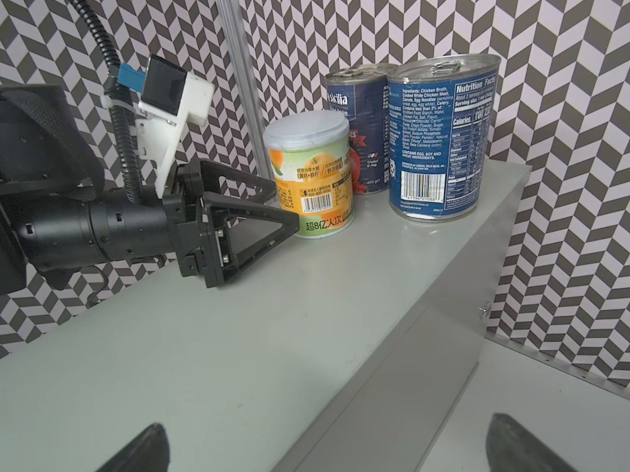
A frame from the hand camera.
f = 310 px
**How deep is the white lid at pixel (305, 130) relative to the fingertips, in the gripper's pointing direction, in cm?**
21 centimeters.

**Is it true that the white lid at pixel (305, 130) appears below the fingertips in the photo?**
No.

